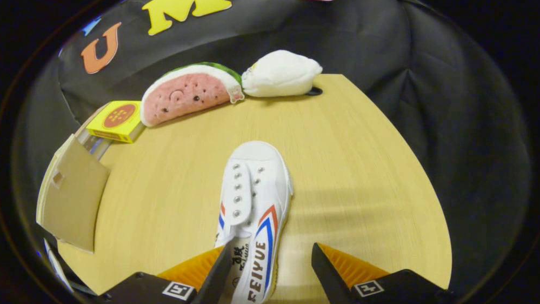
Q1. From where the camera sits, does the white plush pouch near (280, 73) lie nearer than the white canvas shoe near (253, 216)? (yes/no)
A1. No

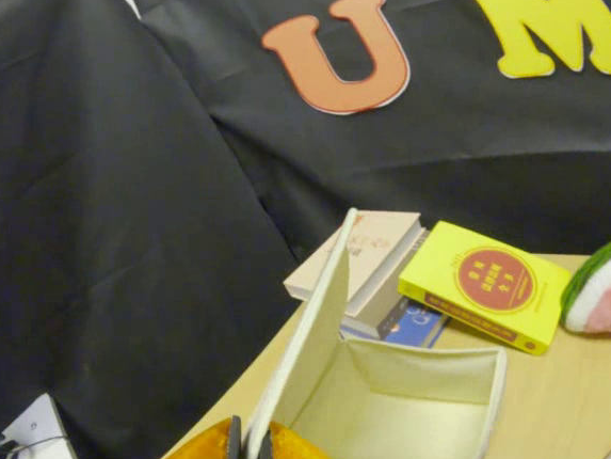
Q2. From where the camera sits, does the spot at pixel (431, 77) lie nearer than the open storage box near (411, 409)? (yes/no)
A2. No

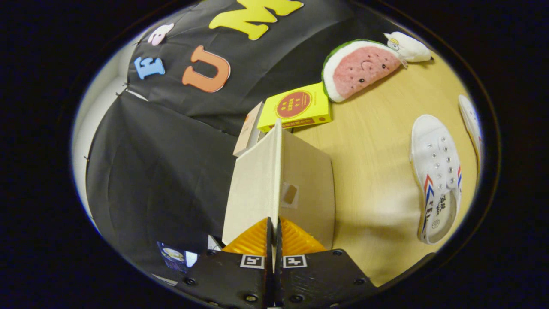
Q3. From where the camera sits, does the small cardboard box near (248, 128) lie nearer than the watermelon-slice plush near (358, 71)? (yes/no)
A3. No

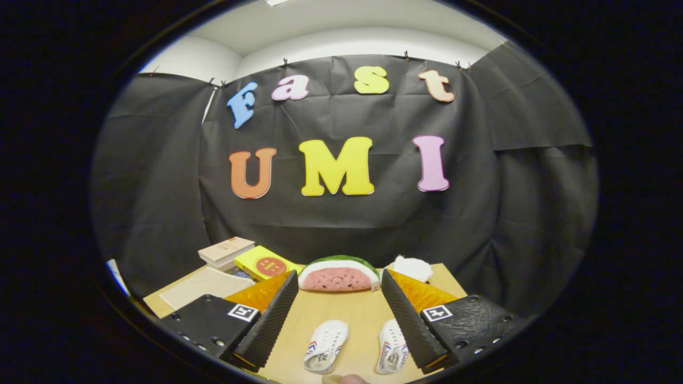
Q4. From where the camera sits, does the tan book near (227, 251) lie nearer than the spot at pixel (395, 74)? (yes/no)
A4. Yes

